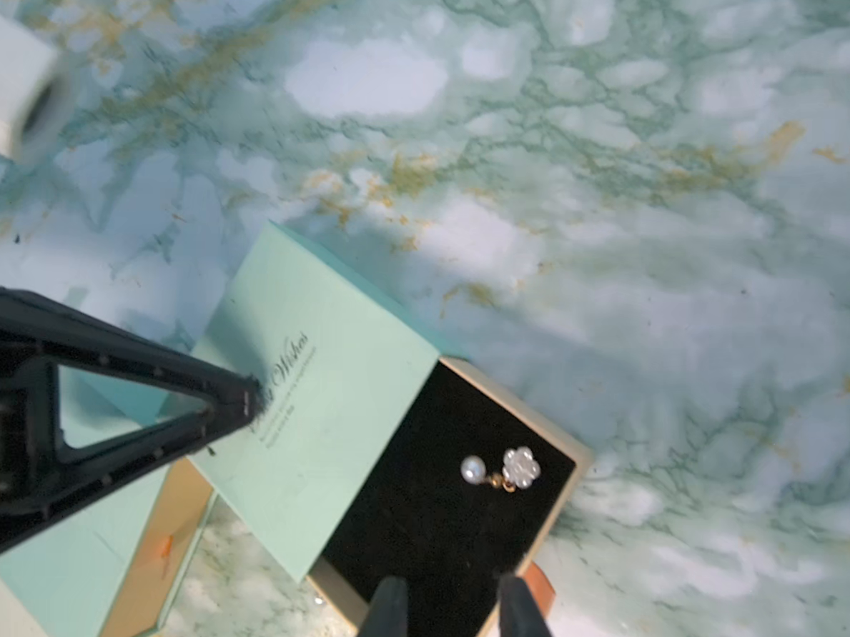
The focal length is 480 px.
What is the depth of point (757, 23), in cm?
17.1
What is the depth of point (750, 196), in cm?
16.4
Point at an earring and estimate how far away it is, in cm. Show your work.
Location: (519, 474)
Opposite edges: (464, 478), (539, 465)
Size in the image = sqrt((539 - 464)^2 + (478 - 465)^2) = 76 px
True size: about 2.4 cm
Depth = focal length * true size / size in the image = 480 * 2.4 / 76 = 15.2 cm
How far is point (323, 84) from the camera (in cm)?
22.7
